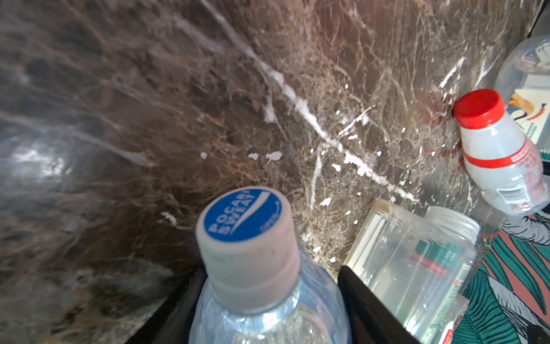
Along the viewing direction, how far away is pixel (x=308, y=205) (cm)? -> 12.2 centimeters
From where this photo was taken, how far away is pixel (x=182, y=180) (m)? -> 0.080 meters
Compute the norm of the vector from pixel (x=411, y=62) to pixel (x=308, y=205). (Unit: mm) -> 118 millimeters
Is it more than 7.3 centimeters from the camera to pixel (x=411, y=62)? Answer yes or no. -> yes
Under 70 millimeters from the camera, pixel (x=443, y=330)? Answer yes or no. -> no
